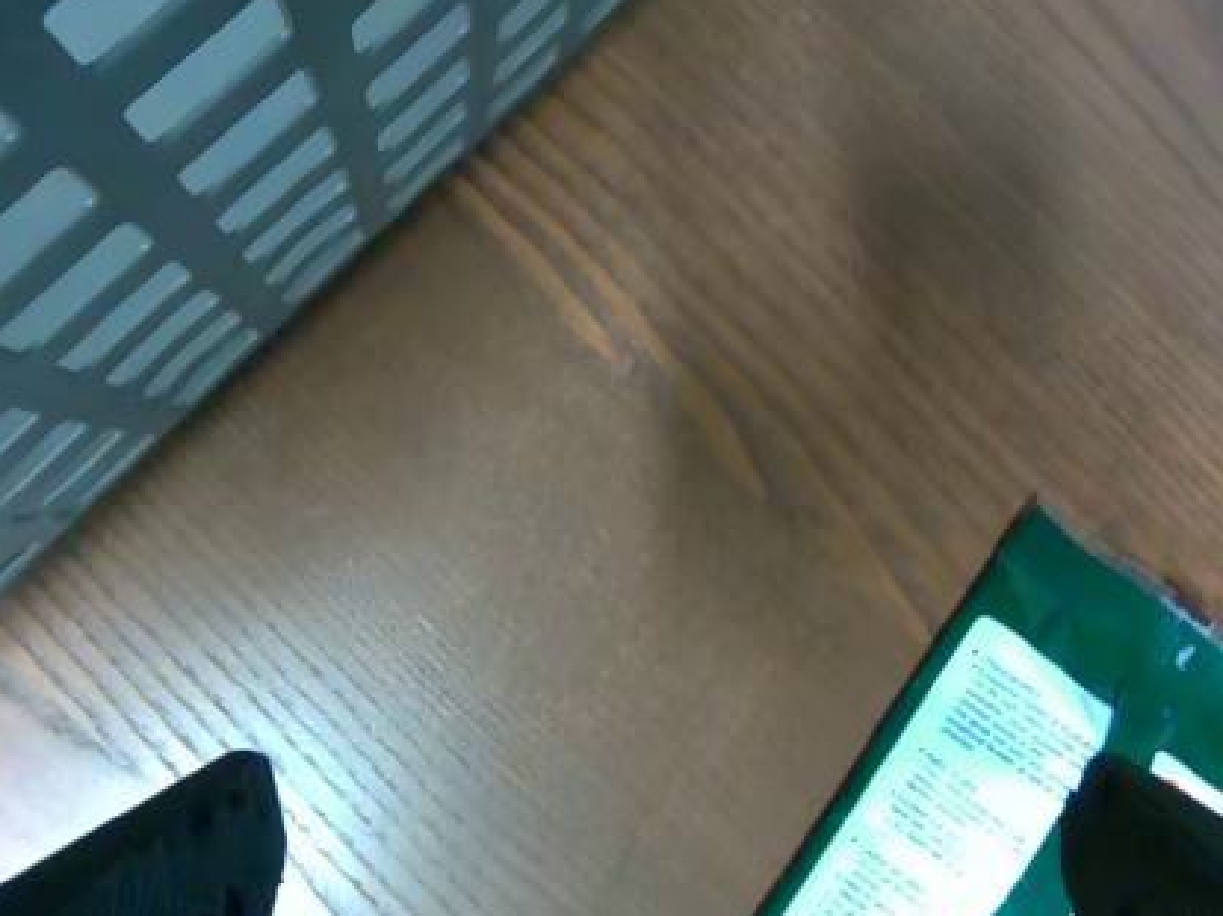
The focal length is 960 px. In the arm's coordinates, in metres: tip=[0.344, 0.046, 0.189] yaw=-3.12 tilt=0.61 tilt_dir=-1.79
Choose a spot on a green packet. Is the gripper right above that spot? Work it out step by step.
Green packet: at (1076, 666)
Spot straight below the gripper: (555, 669)
Gap right in the picture ≈ 0.162 m
Gap up in the picture ≈ 0.002 m
Picture right, in the arm's axes = (cos(yaw), sin(yaw)) = (cos(-3.12), sin(-3.12)) = (-1.000, -0.022)
Picture up, in the arm's axes = (-sin(yaw), cos(yaw)) = (0.022, -1.000)
Move = gap right × picture right + gap up × picture up = 0.162 × (-1.000, -0.022) + 0.002 × (0.022, -1.000) = (-0.162, -0.006) m
New position = tip + move = (0.344, 0.046) + (-0.162, -0.006) = (0.182, 0.040) m
Length of the move = √((-0.162)² + (-0.006)²) = 0.162 m
Lined up (within 0.02 m)? 0.162 ≥ 0.02, so no
